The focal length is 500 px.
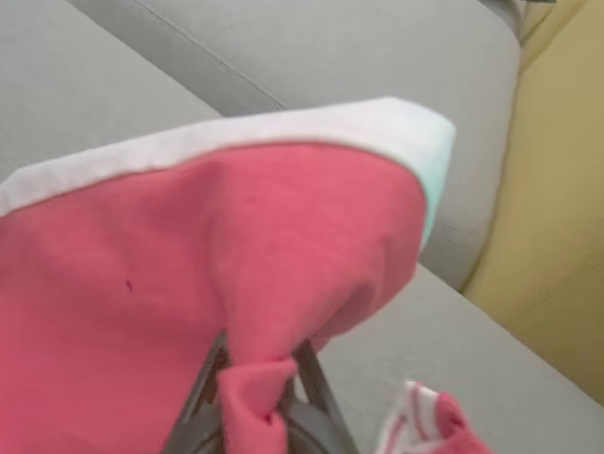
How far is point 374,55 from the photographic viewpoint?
0.673 m

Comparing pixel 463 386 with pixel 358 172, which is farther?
pixel 463 386

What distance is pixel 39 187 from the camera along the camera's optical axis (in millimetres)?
157

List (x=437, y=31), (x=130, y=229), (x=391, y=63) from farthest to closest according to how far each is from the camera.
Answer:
1. (x=437, y=31)
2. (x=391, y=63)
3. (x=130, y=229)

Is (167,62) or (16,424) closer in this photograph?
(16,424)

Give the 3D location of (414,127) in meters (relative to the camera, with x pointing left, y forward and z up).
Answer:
(-0.023, 0.111, 0.020)

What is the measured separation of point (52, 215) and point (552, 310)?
0.469m

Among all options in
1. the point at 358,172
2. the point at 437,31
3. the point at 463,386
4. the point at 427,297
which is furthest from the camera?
the point at 437,31

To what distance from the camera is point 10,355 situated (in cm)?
13.4

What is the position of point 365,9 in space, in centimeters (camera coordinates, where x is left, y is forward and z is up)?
(-8.8, 78.2, 30.8)

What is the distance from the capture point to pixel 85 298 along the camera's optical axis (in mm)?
128

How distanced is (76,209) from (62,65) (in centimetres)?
23.5

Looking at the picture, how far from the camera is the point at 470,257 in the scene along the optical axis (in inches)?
23.03

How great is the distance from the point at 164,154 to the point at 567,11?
156.8cm

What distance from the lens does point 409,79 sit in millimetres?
689

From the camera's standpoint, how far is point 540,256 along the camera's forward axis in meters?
0.518

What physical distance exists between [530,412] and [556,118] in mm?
564

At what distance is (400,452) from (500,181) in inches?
24.10

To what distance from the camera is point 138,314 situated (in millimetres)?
119

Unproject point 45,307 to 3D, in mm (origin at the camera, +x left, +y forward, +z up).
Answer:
(74, 137, -23)

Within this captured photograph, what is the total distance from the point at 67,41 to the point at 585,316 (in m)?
0.485

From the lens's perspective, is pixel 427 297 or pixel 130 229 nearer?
pixel 130 229

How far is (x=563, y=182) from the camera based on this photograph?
57.7 cm
